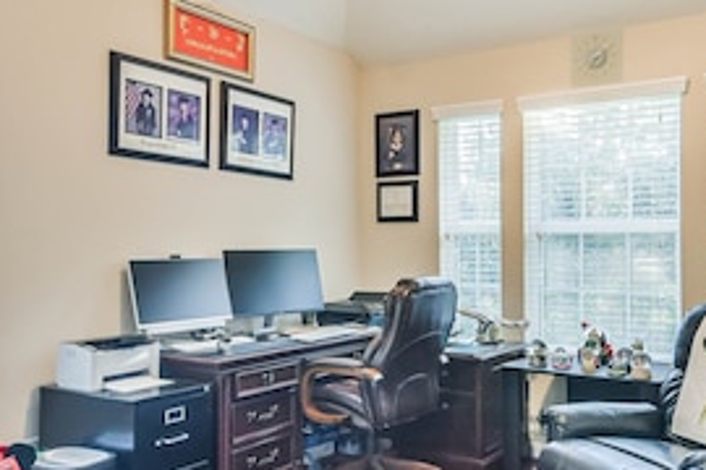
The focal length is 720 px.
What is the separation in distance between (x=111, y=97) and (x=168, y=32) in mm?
490

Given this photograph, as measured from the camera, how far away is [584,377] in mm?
3660

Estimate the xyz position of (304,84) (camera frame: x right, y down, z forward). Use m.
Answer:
(-0.28, -0.94, 4.59)

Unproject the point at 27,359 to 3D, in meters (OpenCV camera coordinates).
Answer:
(-1.35, 0.53, 3.14)

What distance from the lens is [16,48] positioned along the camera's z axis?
3.15 metres

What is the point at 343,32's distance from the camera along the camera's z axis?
188 inches

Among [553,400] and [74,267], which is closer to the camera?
[74,267]

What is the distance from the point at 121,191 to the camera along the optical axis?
3538 millimetres

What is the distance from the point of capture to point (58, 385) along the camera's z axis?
125 inches

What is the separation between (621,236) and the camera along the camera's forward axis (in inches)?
158

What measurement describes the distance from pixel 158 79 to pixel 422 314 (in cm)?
175

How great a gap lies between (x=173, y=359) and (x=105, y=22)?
5.20ft

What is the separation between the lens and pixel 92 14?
341 cm

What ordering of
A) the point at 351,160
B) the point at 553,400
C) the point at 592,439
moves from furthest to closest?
the point at 351,160, the point at 553,400, the point at 592,439

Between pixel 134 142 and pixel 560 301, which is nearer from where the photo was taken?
pixel 134 142

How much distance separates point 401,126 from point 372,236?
30.5 inches

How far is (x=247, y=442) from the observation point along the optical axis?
338 centimetres

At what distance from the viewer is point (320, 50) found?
4714 mm

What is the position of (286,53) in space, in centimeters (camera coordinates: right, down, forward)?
(-38, -110, 445)

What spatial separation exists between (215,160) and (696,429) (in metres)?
2.73

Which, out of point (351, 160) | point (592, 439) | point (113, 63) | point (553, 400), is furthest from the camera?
point (351, 160)

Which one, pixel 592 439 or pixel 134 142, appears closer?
pixel 592 439

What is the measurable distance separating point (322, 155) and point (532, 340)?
70.3 inches
